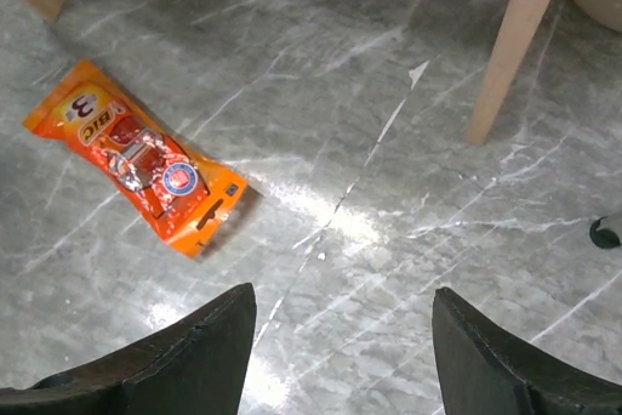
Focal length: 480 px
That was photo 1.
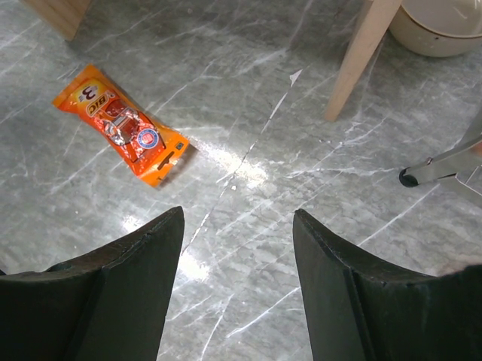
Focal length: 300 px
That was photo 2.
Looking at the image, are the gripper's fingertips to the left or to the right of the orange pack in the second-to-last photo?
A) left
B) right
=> B
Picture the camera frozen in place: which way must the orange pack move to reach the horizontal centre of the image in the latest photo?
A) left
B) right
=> B
